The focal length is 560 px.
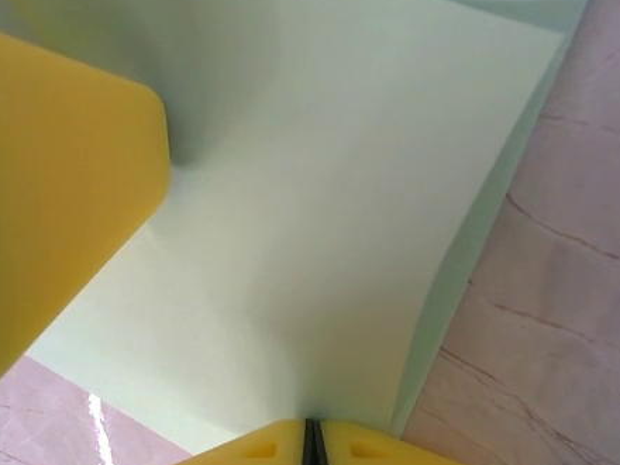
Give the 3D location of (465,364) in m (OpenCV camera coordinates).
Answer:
(0.021, 0.018, 0.075)

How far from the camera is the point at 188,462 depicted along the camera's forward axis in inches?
2.91

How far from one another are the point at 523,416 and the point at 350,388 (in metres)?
0.03

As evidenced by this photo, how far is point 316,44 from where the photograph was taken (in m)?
0.07

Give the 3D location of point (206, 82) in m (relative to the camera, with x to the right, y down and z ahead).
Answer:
(-0.014, -0.020, 0.076)

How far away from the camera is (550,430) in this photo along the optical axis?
0.07 meters

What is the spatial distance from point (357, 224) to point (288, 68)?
2.2cm

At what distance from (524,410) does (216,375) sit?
0.05 m

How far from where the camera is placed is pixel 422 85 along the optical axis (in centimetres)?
6.4

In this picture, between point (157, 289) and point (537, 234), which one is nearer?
point (537, 234)

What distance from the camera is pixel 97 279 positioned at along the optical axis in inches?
3.93

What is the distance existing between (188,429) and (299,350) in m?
0.03

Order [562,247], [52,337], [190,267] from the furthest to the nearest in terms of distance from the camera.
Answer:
[52,337]
[190,267]
[562,247]

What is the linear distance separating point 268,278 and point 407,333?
2.2 centimetres

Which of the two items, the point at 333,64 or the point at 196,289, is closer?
the point at 333,64

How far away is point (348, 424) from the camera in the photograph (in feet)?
0.28

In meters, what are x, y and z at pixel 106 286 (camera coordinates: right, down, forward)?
(-0.037, 0.010, 0.100)

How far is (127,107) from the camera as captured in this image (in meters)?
0.07

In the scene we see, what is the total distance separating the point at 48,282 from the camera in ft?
0.18

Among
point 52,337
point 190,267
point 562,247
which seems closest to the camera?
point 562,247

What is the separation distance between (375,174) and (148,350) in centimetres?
5.7

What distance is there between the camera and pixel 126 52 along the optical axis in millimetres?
79
